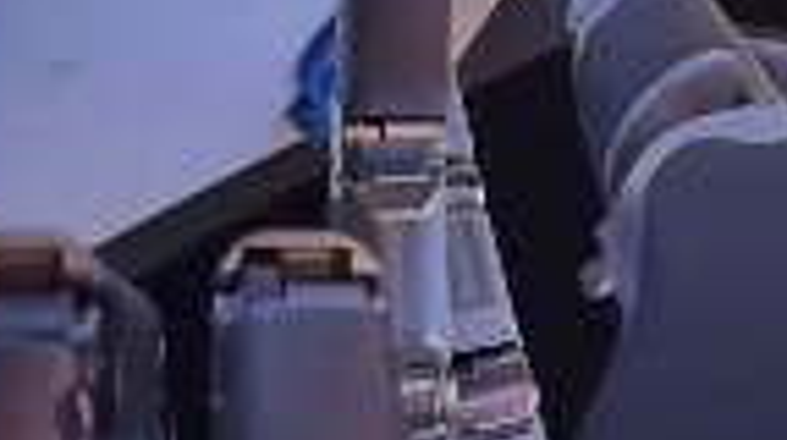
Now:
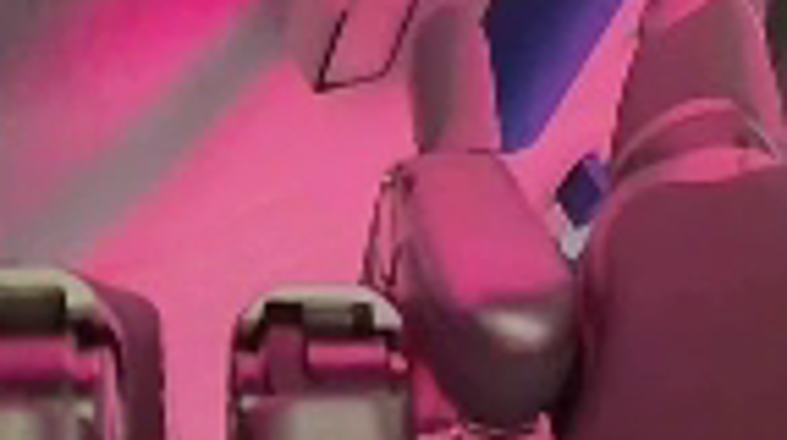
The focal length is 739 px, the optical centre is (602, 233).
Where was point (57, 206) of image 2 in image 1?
out of view
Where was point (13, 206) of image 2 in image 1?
out of view
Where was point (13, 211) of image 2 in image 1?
out of view
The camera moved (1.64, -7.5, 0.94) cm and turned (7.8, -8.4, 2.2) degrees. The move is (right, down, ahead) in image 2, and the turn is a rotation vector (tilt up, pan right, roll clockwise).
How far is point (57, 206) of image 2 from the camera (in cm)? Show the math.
Match in image 1: out of view, so can't triangulate
Depth by eye ≈ 11.3 cm
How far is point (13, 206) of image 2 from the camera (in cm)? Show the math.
Match in image 1: out of view, so can't triangulate
Depth by eye ≈ 10.5 cm
